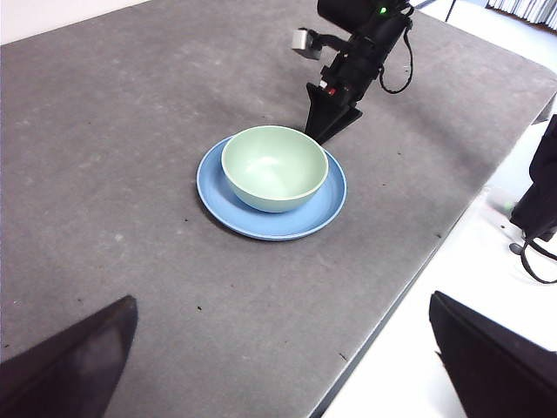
The green bowl at pixel 274,168 lies to the gripper's left.
The Euclidean distance from the gripper fingertips to the blue plate at pixel 207,185 is 0.42 m.
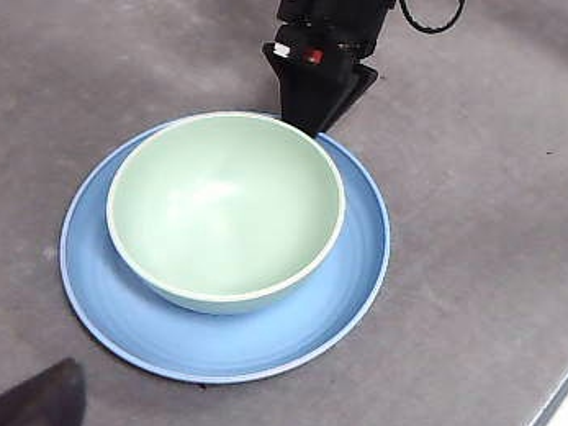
The pale green bowl at pixel 228,212 lies to the gripper's left.
The Euclidean distance from the gripper fingertips to the blue plate at pixel 356,271 is 0.35 m.
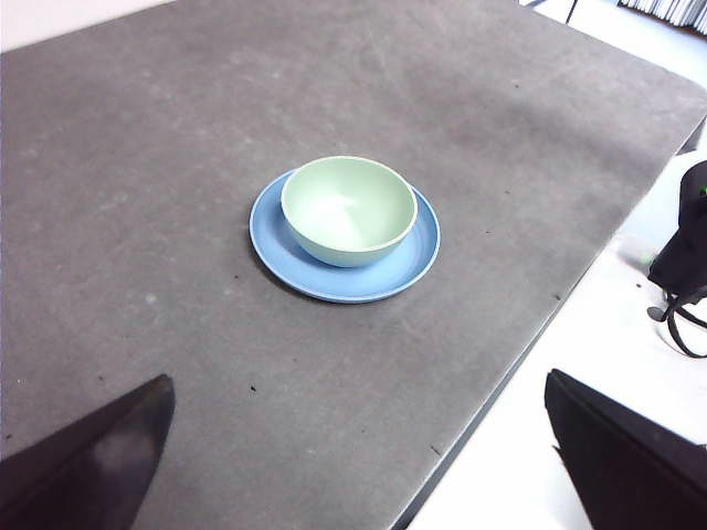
The bowl at pixel 348,208 lies to the gripper's left.
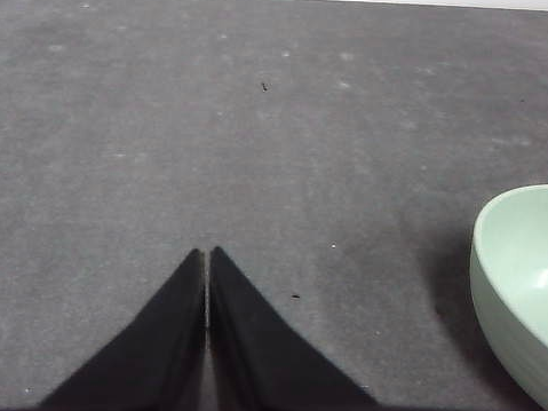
The green bowl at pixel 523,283 lies to the gripper's right.
